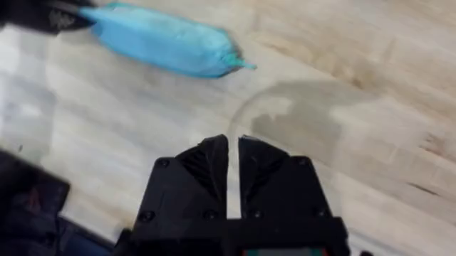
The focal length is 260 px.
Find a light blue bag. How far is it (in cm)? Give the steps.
Position in the image: (173, 43)
Opposite edges: (91, 20), (254, 65)
Size in the image = √((254 - 91)² + (65 - 20)²) = 169 px
True size ≈ 24.6 cm
Distance = focal length · true size / size in the image = 260 · 24.6 / 169 = 37.8 cm
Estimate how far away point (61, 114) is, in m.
0.480
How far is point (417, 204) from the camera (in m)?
0.421
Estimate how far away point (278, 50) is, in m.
0.419
